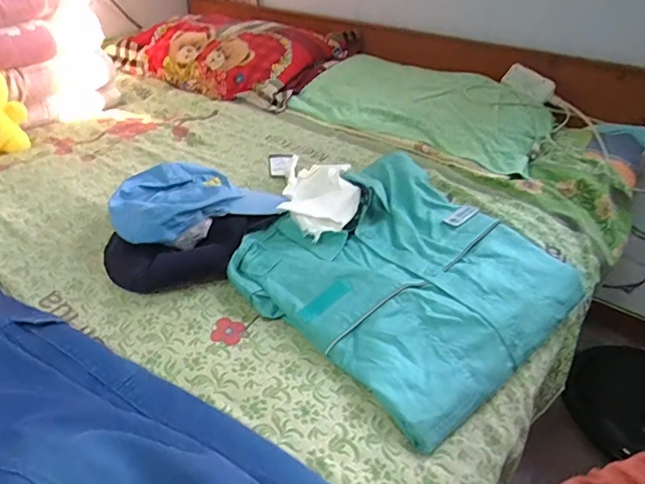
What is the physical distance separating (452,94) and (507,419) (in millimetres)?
787

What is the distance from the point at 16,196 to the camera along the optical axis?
765 millimetres

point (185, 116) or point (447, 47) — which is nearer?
point (185, 116)

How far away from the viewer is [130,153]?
0.93 metres

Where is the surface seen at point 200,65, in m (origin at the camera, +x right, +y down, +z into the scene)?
(-0.336, -0.487, 1.265)

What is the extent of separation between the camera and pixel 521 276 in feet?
1.93

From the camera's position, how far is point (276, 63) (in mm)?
1184

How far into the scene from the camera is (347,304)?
0.53m

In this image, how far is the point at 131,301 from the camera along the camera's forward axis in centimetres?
56.7

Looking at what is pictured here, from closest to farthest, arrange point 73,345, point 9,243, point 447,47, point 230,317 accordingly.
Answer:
point 73,345 → point 230,317 → point 9,243 → point 447,47

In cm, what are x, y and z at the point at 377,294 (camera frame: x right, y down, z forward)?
(6.4, 6.1, 53.4)

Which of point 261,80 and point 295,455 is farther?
point 261,80

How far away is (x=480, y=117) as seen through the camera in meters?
1.00

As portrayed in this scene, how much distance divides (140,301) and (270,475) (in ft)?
0.94

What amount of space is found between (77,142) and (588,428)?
1290 millimetres

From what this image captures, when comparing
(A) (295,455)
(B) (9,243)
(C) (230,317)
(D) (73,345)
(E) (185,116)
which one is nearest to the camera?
(A) (295,455)

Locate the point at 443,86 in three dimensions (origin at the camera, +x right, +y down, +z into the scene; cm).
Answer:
(28.4, -36.5, 107.6)

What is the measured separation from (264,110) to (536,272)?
0.79m

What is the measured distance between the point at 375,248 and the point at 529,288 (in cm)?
20.2

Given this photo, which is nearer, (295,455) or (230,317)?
(295,455)

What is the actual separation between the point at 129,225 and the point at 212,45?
2.843 feet

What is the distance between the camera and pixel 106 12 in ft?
5.13

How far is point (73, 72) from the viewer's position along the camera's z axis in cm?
107.2
